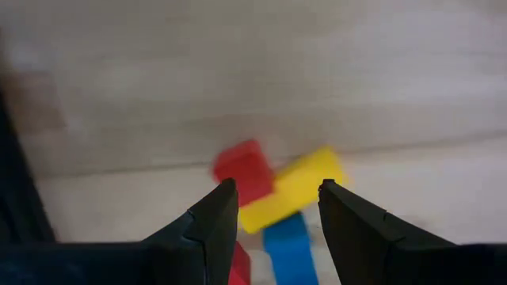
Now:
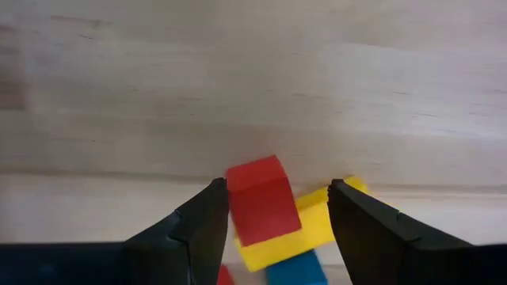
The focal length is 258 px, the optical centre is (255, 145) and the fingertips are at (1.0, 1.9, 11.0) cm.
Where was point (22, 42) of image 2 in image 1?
[53, 79]
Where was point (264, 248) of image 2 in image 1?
[256, 212]
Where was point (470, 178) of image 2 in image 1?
[437, 135]
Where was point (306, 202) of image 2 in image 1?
[284, 173]
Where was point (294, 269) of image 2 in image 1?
[283, 228]
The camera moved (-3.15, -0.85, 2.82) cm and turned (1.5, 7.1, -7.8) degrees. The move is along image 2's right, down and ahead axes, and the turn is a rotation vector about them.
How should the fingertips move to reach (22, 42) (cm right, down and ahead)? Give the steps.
Same point in image 1: (53, 79)
Lens distortion: small, but the point shifts too little to triangulate reliably
Depth ≈ 11.7 cm
Right of the camera = (x - centre x) · depth / focal length = (22 - 255) · 11.7 / 258 = -10.6 cm
Down from the camera = (y - centre y) · depth / focal length = (42 - 145) · 11.7 / 258 = -4.7 cm
Offset = (right, down, depth) - fingertips = (-10.6, -4.7, 11.7) - (1.0, 1.9, 11.0) = (-11.6, -6.6, 0.7) cm
Between the fingers? no
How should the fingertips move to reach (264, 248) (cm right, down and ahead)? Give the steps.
Same point in image 1: (256, 212)
Lens distortion: small
With the camera's turn undone = (256, 212) rotated by (-1.5, -7.1, 7.8) degrees = (214, 217)
Parallax in x = 214 - 264 = -50 px
Pixels from centre = 214 - 255 = -41 px
Depth = (focal length · move right - pixels from centre · move ahead) / parallax = (258 · (-3.15) - (-41) · 2.82) / (-50) = (-812.7 - (-115.62)) / (-50) = -697.08 / (-50) = 13.9 cm
Right of the camera = (x - centre x) · depth / focal length = (264 - 255) · 13.9 / 258 = 0.5 cm
Down from the camera = (y - centre y) · depth / focal length = (248 - 145) · 13.9 / 258 = 5.5 cm
Offset = (right, down, depth) - fingertips = (0.5, 5.5, 13.9) - (1.0, 1.9, 11.0) = (-0.5, 3.6, 2.9) cm
Between the fingers? no
